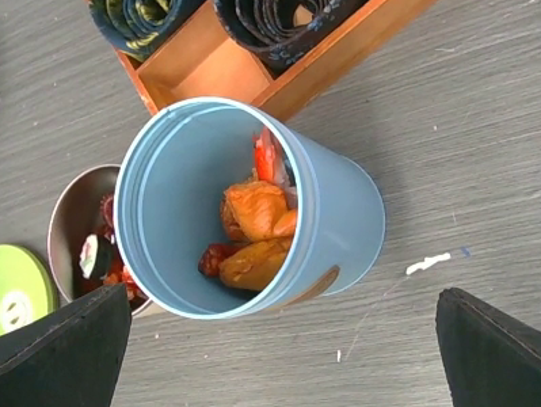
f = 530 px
How far away does the light-blue cylinder at (330, 193) sit from the point where this was shot?
A: 263 mm
B: 436 mm
C: 159 mm
D: 723 mm
A
Estimate the distance from the camera to the spot at (87, 341).
A: 121 mm
B: 196 mm
A
Give the depth of the spot at (152, 388) relative to the camera.
A: 441 mm
B: 226 mm
C: 860 mm
A
Is it the spot at (145, 212) or the spot at (18, 372) that's farther from the camera?
A: the spot at (145, 212)
B: the spot at (18, 372)
A
Is the gap between the camera and the spot at (305, 388) smaller than 700 mm?
A: Yes
B: No
A
Quick one: depth of the spot at (275, 337)?
A: 398 mm
B: 849 mm
A
how far away is the spot at (145, 212) from the light-blue cylinder at (330, 193)
A: 66 mm
B: 155 mm
C: 101 mm
C
